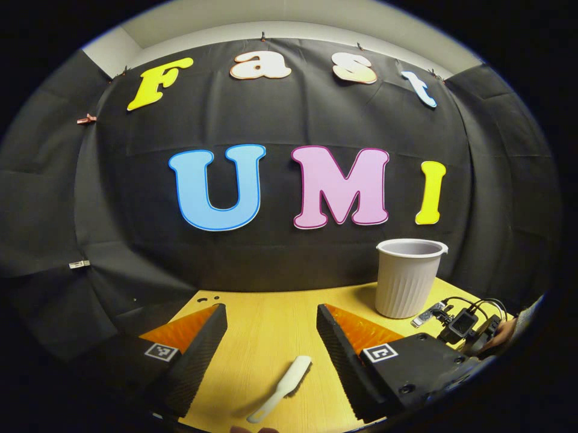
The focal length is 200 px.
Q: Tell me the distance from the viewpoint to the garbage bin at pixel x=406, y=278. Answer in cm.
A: It's roughly 43.1 centimetres from the lens.
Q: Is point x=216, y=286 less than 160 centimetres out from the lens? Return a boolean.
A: true
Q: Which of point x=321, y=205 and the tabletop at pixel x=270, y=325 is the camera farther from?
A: Point x=321, y=205 lies farther out.
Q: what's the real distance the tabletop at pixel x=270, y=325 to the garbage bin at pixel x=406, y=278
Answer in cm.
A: Around 41.6 centimetres, point to point.
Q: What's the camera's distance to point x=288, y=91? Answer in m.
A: The depth is 0.532 metres.
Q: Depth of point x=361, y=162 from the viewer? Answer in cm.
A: Close to 59.3 centimetres.
